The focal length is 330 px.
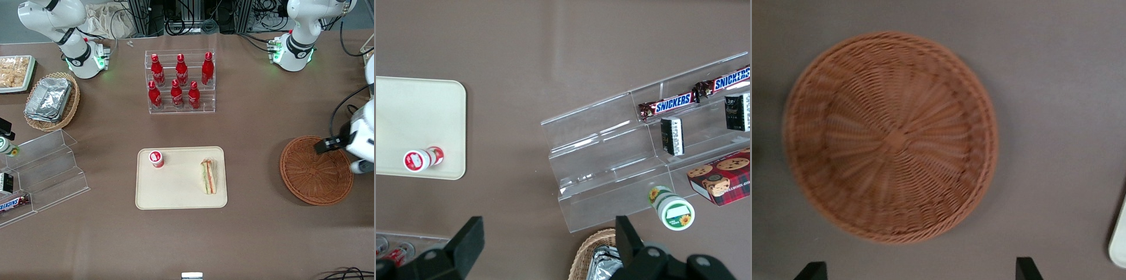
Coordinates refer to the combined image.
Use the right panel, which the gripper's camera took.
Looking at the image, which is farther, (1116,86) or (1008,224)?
(1008,224)

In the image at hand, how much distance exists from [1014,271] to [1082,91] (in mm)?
311

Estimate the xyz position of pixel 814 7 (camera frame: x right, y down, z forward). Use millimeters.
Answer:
(-175, -189, 497)

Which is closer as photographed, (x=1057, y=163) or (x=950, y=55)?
(x=950, y=55)

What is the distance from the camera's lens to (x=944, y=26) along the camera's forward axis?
484 millimetres

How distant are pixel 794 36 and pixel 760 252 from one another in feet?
1.15

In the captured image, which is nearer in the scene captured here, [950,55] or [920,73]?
[950,55]

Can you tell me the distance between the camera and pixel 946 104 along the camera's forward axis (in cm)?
48.7

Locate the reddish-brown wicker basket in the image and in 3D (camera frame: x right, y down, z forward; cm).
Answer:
(892, 135), at (-6.7, -0.7, 50.4)

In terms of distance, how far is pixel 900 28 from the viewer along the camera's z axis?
489 millimetres

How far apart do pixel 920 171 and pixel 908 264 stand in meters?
0.16

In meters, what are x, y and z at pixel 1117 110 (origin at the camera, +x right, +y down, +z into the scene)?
(0.269, -0.045, 0.481)

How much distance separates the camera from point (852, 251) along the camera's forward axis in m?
0.56

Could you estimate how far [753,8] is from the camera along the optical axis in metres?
0.51

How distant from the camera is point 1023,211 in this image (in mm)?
519

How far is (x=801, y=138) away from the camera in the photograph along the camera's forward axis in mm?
487

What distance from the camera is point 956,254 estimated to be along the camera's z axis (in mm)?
542

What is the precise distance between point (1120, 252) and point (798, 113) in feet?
1.76
